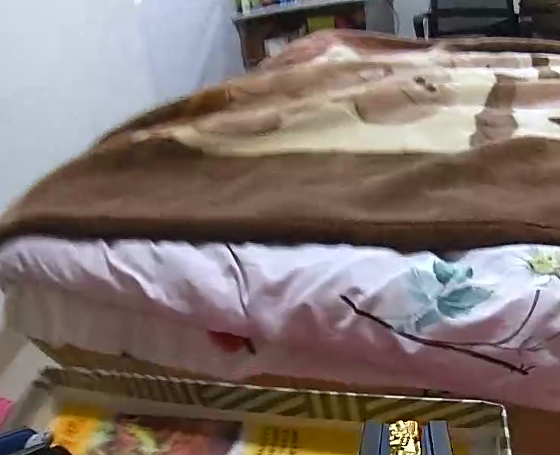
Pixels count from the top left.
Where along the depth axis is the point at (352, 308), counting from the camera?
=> around 0.449 m
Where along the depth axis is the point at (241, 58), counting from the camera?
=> around 2.478 m
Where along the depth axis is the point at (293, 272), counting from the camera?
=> around 0.497 m
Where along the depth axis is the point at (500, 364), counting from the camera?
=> around 0.375 m
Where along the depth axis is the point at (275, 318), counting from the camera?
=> around 0.488 m
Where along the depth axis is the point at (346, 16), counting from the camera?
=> around 2.293 m
